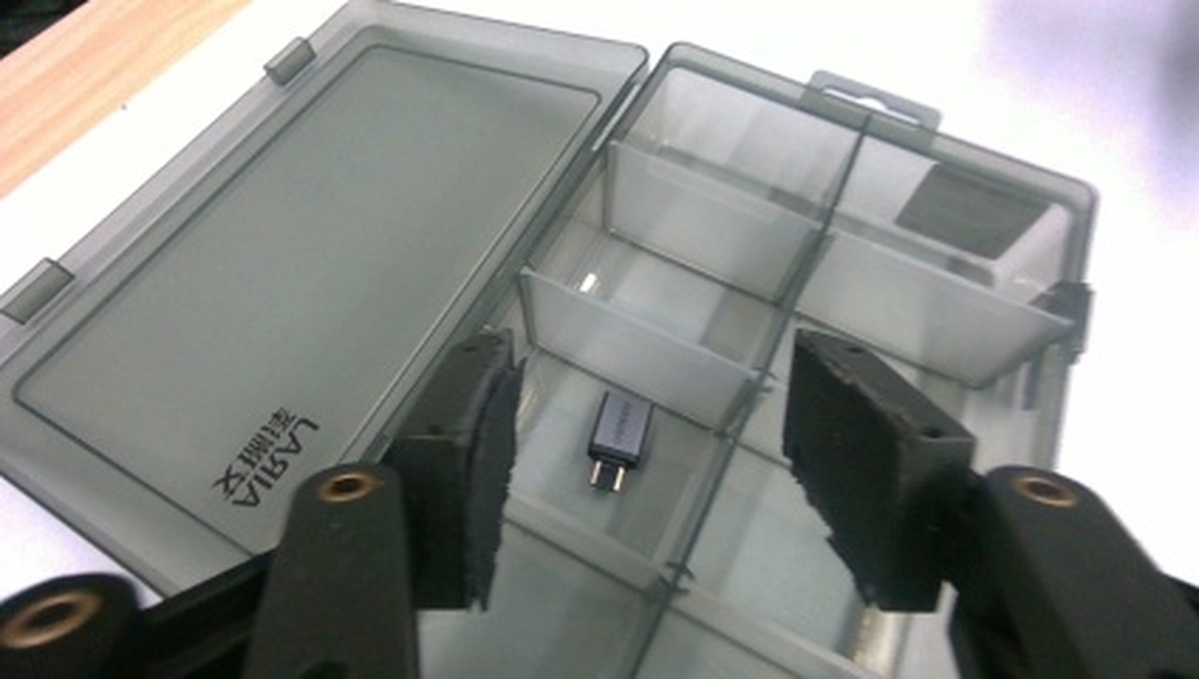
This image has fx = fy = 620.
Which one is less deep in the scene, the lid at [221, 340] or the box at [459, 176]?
The lid is nearer the lens.

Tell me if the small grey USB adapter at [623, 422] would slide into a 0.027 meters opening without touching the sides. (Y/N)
Y

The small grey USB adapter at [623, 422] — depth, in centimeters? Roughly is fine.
Estimated at 17 centimeters.

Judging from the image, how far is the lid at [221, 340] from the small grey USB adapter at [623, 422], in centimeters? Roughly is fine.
About 12 centimeters apart.

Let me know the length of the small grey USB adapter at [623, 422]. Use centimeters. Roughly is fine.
Around 3 centimeters long.

